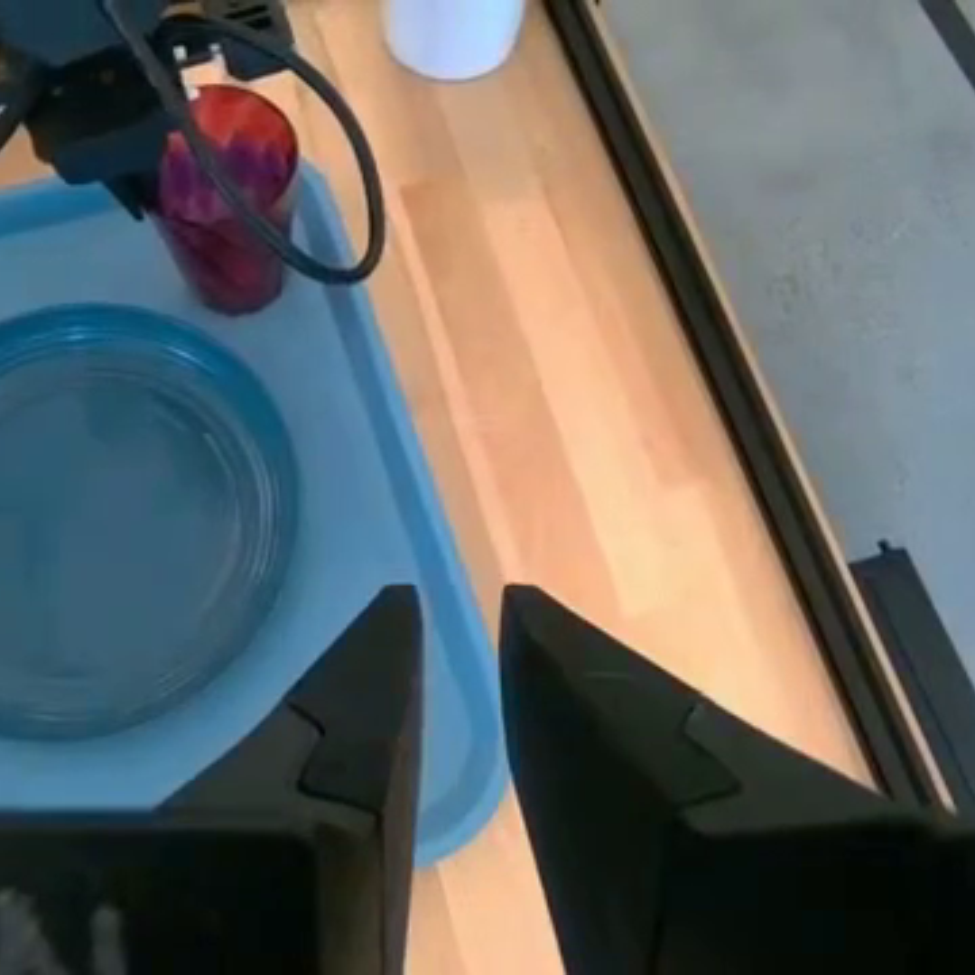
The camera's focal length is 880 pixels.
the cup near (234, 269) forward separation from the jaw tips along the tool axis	44 cm
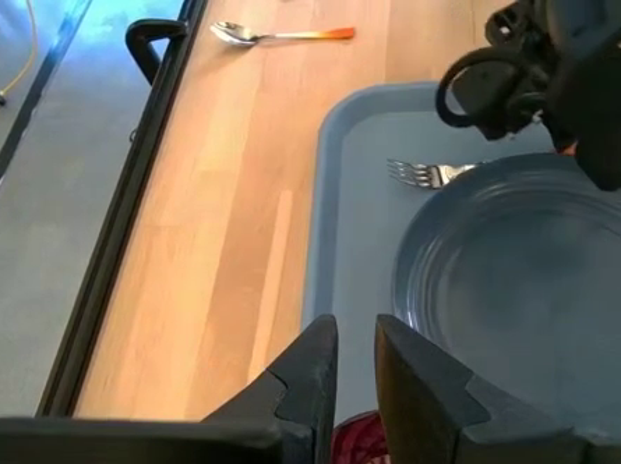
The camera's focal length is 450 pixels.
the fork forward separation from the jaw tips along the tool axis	33 cm
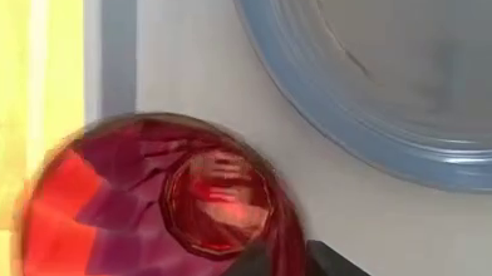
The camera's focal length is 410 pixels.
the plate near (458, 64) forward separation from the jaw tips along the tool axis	13 cm
